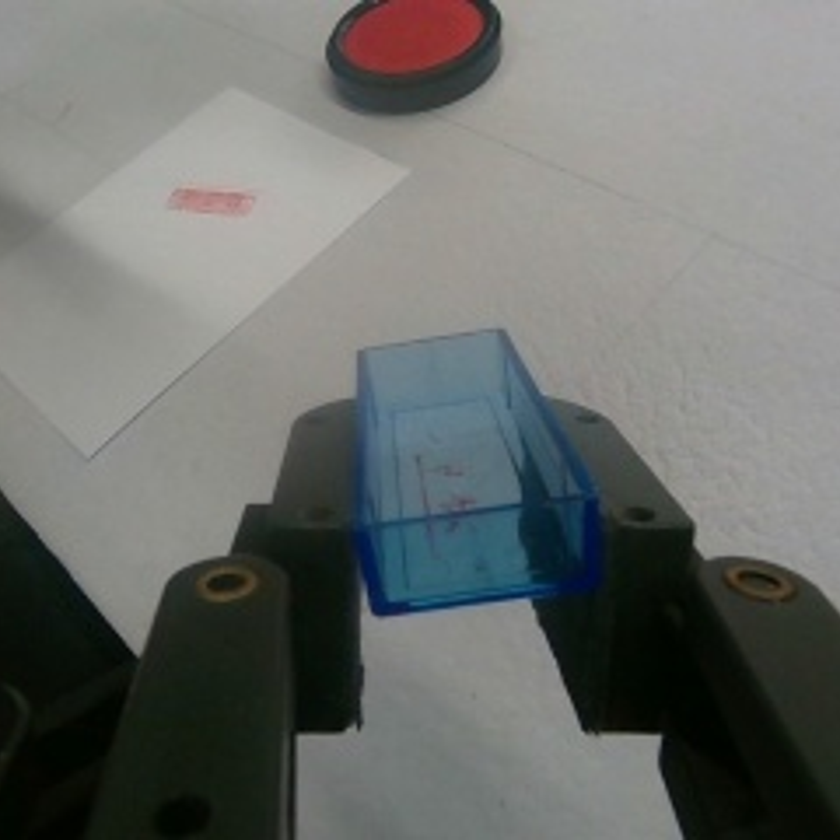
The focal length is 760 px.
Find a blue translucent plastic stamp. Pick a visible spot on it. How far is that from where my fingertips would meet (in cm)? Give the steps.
Where the fingertips would meet: pixel (436, 463), depth ≈ 11.2 cm
Blue translucent plastic stamp: pixel (505, 477), depth ≈ 8.5 cm
Forward = object depth − fingertip depth = 8.5 − 11.2 = -2.7 cm
Right of the fingertips ≈ 0.6 cm
Down from the fingertips ≈ 0.0 cm
Distance = √(forward² + right² + down²) = √((-2.7)² + 0.6² + 0.0²) = 2.8 cm
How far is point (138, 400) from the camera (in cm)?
23.7
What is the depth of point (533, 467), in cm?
8.4
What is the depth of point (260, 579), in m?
0.072
